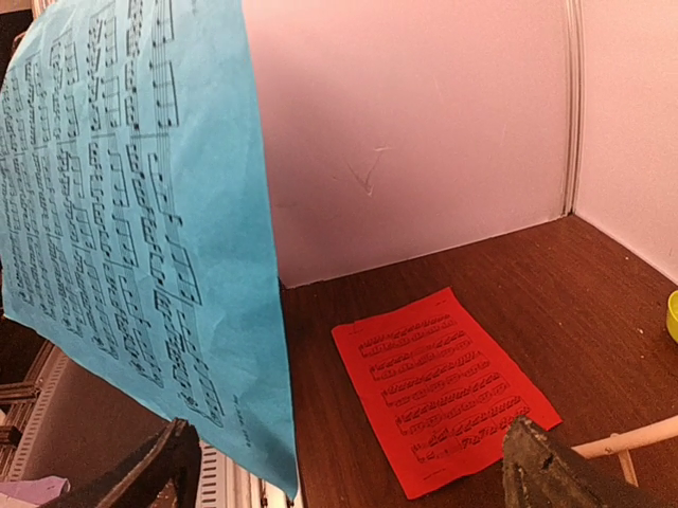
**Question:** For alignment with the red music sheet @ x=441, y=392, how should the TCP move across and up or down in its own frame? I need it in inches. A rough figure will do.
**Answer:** Move 5 inches to the right and 10 inches down.

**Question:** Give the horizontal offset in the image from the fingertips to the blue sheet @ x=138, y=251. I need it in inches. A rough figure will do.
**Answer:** My estimate is 3 inches to the left.

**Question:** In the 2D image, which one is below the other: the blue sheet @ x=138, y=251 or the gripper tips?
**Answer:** The gripper tips appear below the blue sheet @ x=138, y=251 in the 2D image.

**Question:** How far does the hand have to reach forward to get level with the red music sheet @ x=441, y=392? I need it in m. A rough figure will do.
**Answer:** Looks like 0.25 metres.

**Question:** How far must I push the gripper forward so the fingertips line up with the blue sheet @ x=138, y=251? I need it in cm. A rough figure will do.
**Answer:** 4 centimetres.

